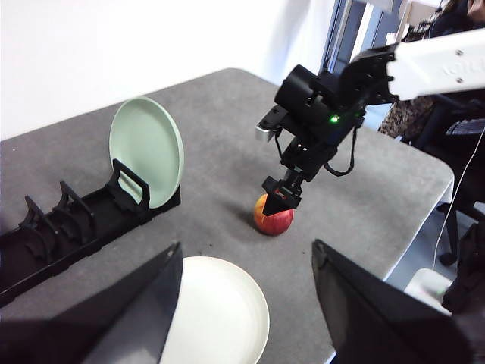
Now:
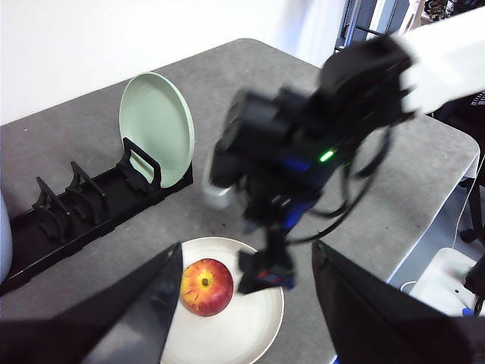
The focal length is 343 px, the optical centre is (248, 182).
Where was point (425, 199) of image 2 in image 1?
[404, 222]
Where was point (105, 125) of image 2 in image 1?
[94, 146]
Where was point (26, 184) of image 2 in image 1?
[13, 203]
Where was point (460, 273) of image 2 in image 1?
[437, 293]
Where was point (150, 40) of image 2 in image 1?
[141, 66]
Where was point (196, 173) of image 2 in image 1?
[184, 194]
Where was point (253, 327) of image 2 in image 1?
[239, 347]
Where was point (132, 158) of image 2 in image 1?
[120, 178]
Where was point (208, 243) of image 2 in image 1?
[194, 263]
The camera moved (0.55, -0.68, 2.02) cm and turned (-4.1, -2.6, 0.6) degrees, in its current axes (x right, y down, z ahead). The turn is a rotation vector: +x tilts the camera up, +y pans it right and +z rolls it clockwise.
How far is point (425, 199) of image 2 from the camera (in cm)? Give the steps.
Same point in image 1: (404, 222)
Lens distortion: small
Without the rotation = (404, 222) rotated by (4.1, 2.6, -0.6) degrees = (423, 196)
Disparity in y = 196 - 199 = -3 px, too small to triangulate
Estimated depth ≈ 67.2 cm
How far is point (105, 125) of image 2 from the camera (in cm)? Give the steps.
Same point in image 1: (94, 146)
Lens distortion: small
Without the rotation = (94, 146) rotated by (4.1, 2.6, -0.6) degrees = (110, 123)
Disparity in x = 110 - 105 = 5 px, too small to triangulate
Estimated depth ≈ 77.3 cm
